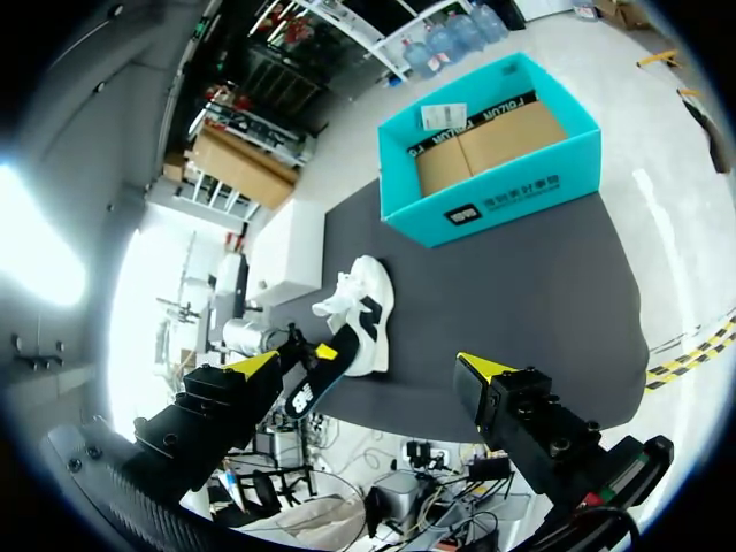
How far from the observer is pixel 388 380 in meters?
0.513

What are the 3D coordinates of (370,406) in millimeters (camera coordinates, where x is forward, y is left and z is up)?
(525, -5, -330)

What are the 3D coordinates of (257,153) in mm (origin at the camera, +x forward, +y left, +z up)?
(2943, 1601, 1677)

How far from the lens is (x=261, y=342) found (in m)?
0.535

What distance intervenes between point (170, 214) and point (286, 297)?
186.53 inches

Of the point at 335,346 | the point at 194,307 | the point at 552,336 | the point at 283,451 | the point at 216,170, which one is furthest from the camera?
the point at 194,307

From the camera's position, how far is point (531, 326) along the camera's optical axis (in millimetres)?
333

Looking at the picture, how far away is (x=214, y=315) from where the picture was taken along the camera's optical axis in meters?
2.187

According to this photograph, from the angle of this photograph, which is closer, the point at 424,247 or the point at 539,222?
the point at 539,222

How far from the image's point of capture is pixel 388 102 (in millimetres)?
2260

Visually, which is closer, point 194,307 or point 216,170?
point 216,170

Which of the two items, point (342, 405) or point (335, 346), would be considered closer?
point (335, 346)

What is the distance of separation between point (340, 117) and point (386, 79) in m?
0.893

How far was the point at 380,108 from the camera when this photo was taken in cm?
232.8

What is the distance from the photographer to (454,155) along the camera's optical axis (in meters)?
0.521

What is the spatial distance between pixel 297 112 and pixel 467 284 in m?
4.891

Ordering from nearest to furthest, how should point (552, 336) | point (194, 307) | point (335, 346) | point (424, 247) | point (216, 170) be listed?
point (552, 336) → point (335, 346) → point (424, 247) → point (216, 170) → point (194, 307)

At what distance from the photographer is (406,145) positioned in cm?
57.6

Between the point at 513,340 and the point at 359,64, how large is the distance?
3988mm

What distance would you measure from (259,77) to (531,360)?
5.189 meters

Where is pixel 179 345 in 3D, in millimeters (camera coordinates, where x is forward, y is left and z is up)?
(3186, 3320, -1322)

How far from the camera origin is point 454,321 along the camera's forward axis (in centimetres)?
44.1

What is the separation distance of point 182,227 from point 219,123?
7.964 feet
